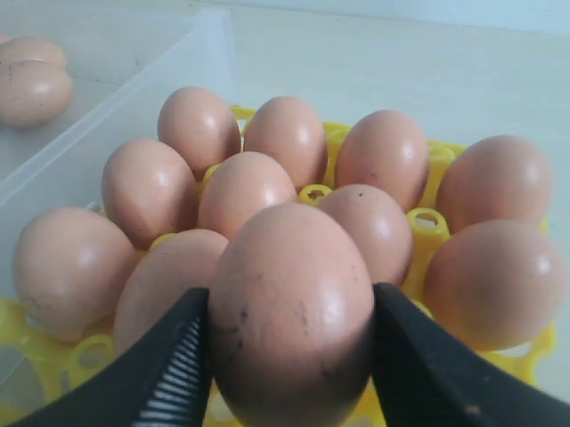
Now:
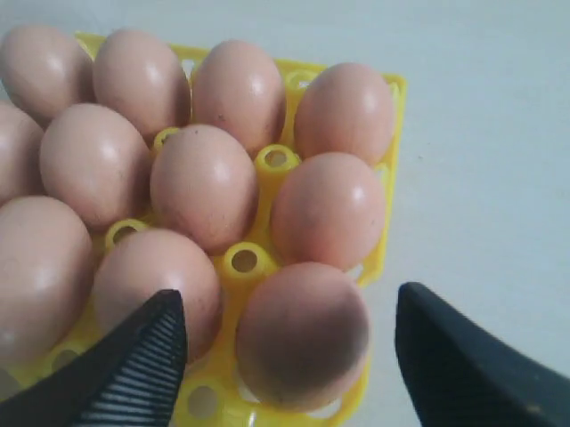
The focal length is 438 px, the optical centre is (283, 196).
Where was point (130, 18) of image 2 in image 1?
[246, 96]
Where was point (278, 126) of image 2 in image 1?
[422, 189]
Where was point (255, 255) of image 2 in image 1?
hidden
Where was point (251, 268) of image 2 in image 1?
hidden
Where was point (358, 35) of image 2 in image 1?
[464, 124]
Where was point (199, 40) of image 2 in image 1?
hidden
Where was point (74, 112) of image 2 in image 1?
[245, 159]
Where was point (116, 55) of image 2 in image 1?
[275, 115]
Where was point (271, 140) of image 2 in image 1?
[415, 206]
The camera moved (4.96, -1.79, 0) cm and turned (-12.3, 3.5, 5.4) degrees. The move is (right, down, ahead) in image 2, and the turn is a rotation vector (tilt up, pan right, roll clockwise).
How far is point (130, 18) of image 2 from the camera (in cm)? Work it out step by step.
Same point in image 1: (246, 96)
Lens distortion: small
Without the rotation = (246, 96) rotated by (12.3, -3.5, -5.4) degrees = (200, -5)
Disparity in x = 200 - 130 = 70 px
Pixels from centre = 200 - 283 = -83 px
Depth = (focal length * move right - pixels from centre * move ahead) / disparity = (438 * 4.96 - (-83) * 0) / 70 = (2172.48 - 0) / 70 = 2172.48 / 70 = 31.0 cm
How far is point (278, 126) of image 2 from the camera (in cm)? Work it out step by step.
Same point in image 1: (422, 189)
Lens distortion: small
Without the rotation = (422, 189) rotated by (12.3, -3.5, -5.4) degrees = (391, 82)
Disparity in x = 391 - 278 = 113 px
Pixels from centre = 391 - 283 = 108 px
Depth = (focal length * move right - pixels from centre * move ahead) / disparity = (438 * 4.96 - 108 * 0) / 113 = (2172.48 - 0) / 113 = 2172.48 / 113 = 19.2 cm
